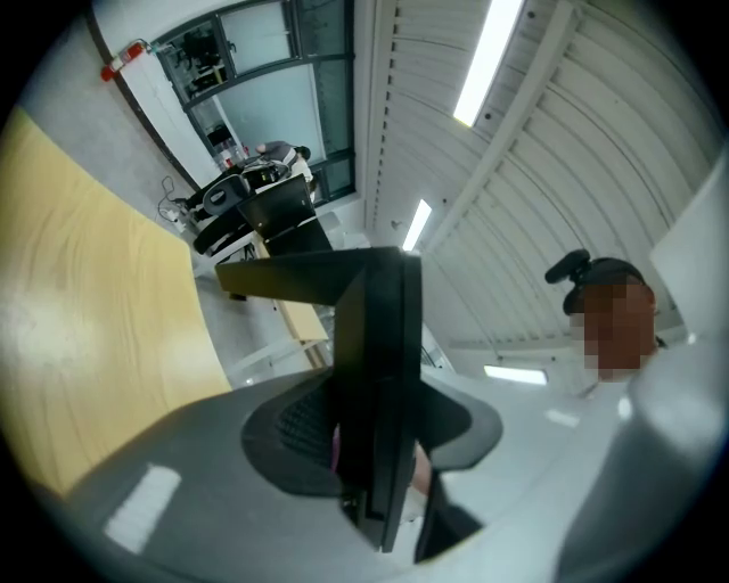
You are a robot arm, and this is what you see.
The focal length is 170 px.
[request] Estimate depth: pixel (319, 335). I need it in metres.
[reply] 1.47 meters
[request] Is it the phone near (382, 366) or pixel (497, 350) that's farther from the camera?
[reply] pixel (497, 350)
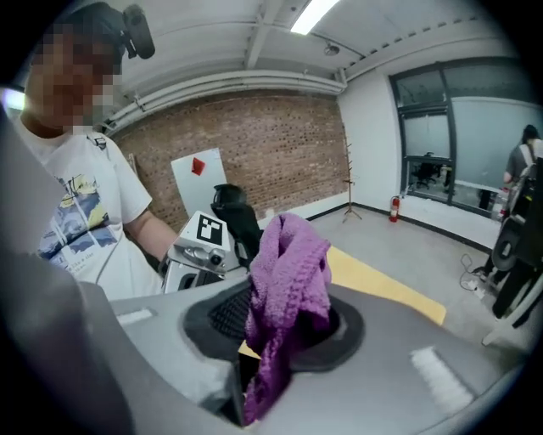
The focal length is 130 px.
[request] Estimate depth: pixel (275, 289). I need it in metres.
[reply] 0.07 meters
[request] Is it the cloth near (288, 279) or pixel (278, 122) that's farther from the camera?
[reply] pixel (278, 122)
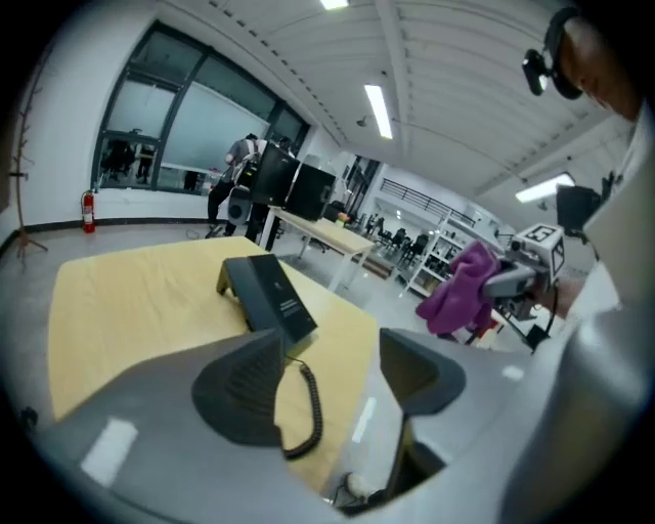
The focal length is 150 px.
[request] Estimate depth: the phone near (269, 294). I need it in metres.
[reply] 0.26 meters
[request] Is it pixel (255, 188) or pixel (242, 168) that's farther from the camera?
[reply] pixel (242, 168)
